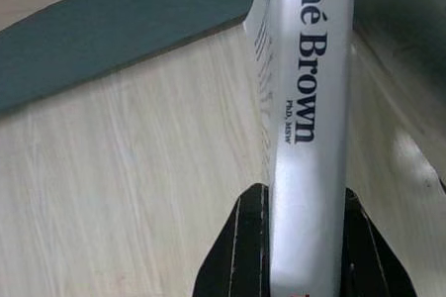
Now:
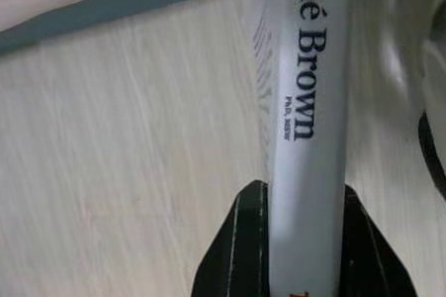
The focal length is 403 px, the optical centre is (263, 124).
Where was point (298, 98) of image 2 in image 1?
moved
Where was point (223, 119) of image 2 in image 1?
[215, 175]
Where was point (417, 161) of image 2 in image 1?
[441, 211]
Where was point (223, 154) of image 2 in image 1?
[216, 217]
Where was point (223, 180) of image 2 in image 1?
hidden
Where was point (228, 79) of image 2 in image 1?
[219, 130]
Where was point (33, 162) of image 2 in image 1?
[12, 240]
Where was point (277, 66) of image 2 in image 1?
moved
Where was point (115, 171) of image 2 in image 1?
[98, 245]
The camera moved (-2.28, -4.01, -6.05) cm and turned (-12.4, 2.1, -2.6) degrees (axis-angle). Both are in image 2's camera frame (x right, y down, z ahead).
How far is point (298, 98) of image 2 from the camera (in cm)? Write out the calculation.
Match in image 1: it moved, so can't triangulate
Depth ~ 6.6 cm
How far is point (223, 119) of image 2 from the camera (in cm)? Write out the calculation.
Match in image 1: (215, 175)
Lens distortion: small
Without the rotation = (215, 175) rotated by (12.4, -2.1, 2.6) degrees = (200, 85)
Disparity in y = 85 - 119 = -34 px
Pixels from centre = 85 - 124 = -39 px
Depth = (focal length * move down - pixels from centre * move ahead) / disparity = (403 * (-4.01) - (-39) * (-6.05)) / (-34) = (-1616.03 - 235.95) / (-34) = -1851.98 / (-34) = 54.5 cm
